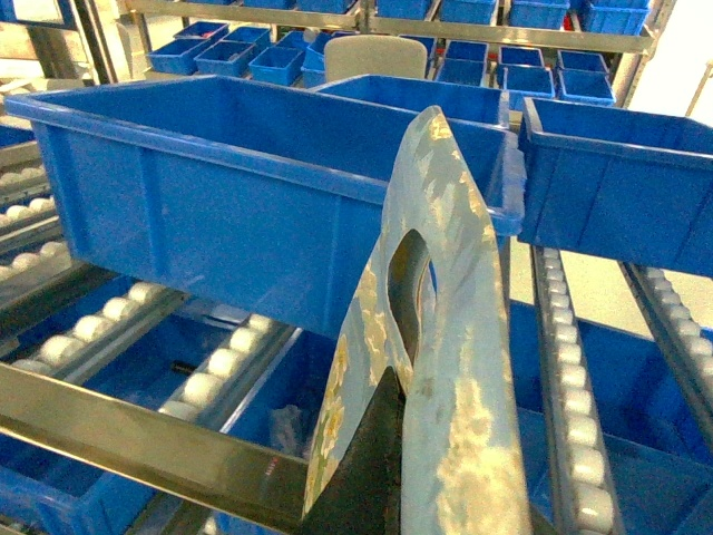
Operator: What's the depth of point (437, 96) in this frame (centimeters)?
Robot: About 101.6 centimeters.
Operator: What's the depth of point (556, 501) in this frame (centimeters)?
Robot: About 34.5 centimeters.
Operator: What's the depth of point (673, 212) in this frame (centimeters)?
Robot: About 60.0 centimeters.
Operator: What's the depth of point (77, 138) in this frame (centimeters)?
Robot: About 40.4 centimeters.
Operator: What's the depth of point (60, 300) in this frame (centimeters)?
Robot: About 46.4 centimeters.
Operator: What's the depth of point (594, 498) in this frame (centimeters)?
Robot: About 31.6 centimeters.
